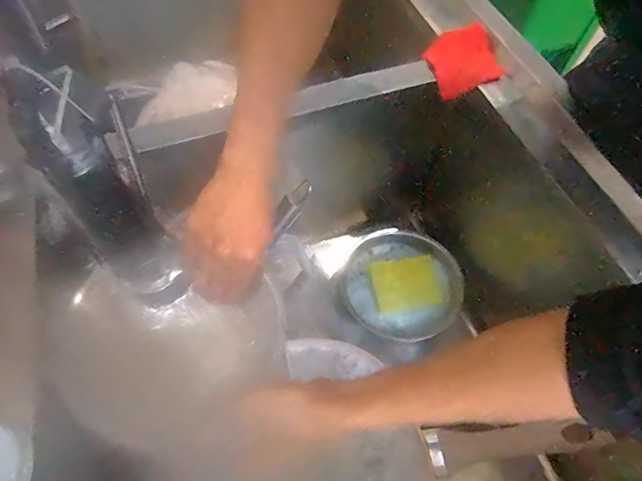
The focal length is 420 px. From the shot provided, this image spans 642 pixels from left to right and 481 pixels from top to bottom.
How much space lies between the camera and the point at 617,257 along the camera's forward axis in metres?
0.413

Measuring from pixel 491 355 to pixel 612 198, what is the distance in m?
0.240

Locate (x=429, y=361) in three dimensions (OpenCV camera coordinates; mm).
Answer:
(79, 89, 312)

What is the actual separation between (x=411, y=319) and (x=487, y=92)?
0.319 m

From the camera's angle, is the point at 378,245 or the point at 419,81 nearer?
the point at 419,81

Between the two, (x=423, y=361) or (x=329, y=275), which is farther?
(x=329, y=275)

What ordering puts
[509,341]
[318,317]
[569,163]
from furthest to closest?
[318,317] → [569,163] → [509,341]

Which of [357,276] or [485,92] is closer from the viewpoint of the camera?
[485,92]

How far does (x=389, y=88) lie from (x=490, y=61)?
0.131 meters

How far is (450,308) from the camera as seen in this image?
60.0 cm

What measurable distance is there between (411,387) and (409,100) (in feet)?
1.129

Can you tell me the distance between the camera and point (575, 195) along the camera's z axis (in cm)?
44.8

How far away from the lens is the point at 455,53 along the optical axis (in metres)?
0.522

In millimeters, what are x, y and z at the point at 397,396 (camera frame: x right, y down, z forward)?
(54, 110, 299)

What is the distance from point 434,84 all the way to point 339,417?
393mm

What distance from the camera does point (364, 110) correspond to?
49.8 cm

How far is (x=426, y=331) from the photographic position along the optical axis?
611 millimetres

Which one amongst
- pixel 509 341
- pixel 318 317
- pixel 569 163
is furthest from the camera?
pixel 318 317

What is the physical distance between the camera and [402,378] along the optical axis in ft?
1.009

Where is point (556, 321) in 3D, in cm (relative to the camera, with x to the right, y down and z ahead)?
(15.5, 5.4, 28.5)

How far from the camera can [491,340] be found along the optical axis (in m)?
0.301

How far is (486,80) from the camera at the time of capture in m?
0.497

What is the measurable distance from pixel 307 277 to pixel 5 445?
1.445 ft
